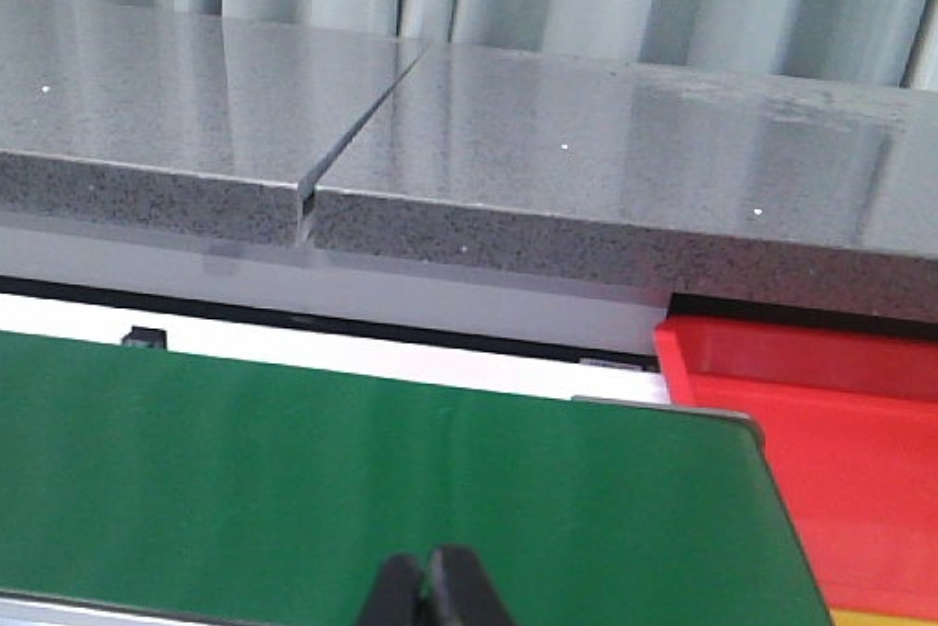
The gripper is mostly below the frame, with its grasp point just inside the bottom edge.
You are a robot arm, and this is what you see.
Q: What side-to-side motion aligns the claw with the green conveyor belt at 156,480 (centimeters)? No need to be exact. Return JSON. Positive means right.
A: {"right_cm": -9}
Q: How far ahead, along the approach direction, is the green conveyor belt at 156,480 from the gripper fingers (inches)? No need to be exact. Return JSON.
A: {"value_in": 7}
